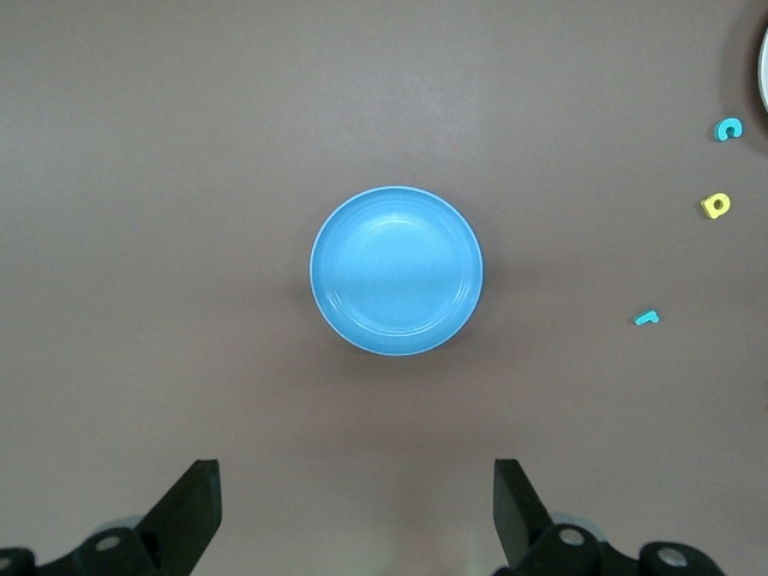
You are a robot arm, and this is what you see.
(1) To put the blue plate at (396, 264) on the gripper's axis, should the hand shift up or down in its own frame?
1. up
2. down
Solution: 1
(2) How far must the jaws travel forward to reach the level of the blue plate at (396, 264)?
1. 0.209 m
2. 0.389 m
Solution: 2
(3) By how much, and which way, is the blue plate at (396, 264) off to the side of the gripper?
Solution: 0.020 m right
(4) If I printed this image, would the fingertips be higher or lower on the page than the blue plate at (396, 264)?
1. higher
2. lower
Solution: 2
